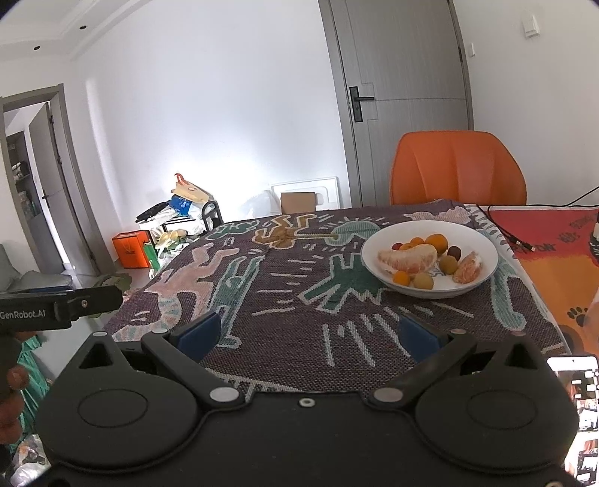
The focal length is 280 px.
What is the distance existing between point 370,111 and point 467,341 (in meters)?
1.80

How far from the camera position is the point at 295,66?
1546mm

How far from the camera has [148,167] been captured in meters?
2.06

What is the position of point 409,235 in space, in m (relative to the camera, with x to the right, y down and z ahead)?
(0.173, -0.021, 0.453)

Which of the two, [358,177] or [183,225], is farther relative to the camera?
[183,225]

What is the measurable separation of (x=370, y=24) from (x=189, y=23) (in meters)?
1.32

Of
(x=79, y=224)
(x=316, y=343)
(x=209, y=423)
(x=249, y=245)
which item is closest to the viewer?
(x=209, y=423)

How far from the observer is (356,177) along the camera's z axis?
1.81 metres

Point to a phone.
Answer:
(573, 378)

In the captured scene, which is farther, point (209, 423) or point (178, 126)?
point (178, 126)

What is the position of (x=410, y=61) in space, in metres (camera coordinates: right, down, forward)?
(0.652, -1.169, 1.392)

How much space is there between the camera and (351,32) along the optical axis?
1369 mm

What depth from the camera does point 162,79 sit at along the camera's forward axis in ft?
5.55

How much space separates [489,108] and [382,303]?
4.999 ft

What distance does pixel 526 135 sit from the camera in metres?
0.89

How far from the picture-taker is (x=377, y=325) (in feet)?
1.04

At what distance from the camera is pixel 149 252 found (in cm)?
217.7

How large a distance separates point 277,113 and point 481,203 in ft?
4.67
